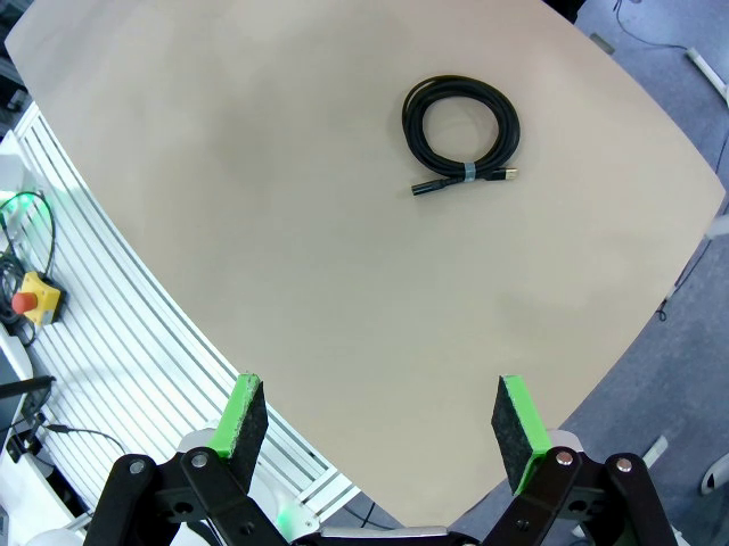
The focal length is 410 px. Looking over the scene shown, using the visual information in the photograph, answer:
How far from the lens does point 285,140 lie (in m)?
0.443

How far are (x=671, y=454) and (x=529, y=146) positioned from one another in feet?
5.001

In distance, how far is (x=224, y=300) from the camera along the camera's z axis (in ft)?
1.468

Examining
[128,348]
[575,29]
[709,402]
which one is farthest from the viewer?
[709,402]

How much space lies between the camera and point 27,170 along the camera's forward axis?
65.4 cm

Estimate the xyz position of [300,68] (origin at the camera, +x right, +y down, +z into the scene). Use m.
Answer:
(-0.077, -0.256, 0.443)

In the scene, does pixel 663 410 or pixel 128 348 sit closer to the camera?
pixel 128 348

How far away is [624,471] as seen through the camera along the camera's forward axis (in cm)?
8.2

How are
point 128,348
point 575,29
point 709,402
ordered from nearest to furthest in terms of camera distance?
1. point 575,29
2. point 128,348
3. point 709,402

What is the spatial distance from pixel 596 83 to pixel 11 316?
1.094 m

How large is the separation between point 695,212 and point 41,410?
1.176 metres

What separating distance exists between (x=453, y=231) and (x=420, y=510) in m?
0.316

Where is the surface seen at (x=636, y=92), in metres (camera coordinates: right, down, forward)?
(0.342, -0.242, 0.402)

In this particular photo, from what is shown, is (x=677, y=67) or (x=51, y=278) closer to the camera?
(x=51, y=278)

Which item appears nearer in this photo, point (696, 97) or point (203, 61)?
point (203, 61)

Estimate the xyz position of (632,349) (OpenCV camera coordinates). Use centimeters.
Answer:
(94.2, 23.1, 123.6)

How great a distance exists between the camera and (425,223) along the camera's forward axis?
0.428 meters

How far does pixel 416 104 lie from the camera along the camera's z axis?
0.411 meters

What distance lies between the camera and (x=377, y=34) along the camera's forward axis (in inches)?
17.11

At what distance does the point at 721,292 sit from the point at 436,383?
1531 mm

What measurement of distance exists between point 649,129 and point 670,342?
1.191 meters

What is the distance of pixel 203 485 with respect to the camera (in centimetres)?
8.3

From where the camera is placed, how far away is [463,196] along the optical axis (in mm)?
424
